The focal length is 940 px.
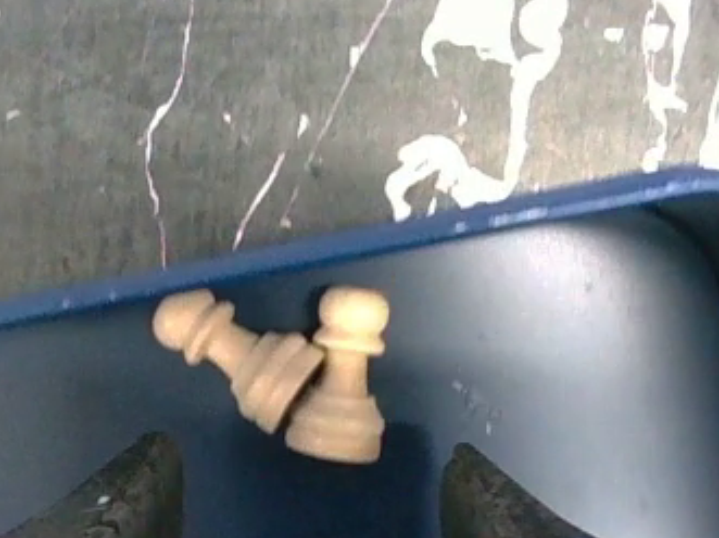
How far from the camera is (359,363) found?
0.499 feet

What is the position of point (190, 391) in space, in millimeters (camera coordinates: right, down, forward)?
(-30, 22, 163)

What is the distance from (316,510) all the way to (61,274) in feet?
0.202

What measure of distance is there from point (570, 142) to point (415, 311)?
0.127 ft

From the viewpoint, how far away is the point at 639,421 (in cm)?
16.0

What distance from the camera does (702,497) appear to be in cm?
15.9

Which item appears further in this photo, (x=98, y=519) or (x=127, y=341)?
(x=127, y=341)

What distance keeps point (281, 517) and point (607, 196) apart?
0.286 ft

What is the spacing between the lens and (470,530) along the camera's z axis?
0.383 ft

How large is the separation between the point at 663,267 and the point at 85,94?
0.104m

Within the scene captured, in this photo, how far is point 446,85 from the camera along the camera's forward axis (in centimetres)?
16.4

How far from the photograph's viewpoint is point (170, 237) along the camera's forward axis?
0.165 meters

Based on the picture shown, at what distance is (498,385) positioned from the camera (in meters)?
0.161

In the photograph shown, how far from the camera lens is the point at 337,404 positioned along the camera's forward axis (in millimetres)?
149

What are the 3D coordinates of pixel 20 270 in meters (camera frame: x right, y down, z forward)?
(-0.061, 0.000, 0.166)

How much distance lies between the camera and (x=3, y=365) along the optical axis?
16.4 cm

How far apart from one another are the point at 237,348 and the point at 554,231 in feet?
0.187

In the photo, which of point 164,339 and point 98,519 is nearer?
point 98,519

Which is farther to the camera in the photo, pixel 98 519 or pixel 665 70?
pixel 665 70

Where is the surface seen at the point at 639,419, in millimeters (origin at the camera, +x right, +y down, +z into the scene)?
(48, 26, 160)

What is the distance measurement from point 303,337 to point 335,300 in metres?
0.014
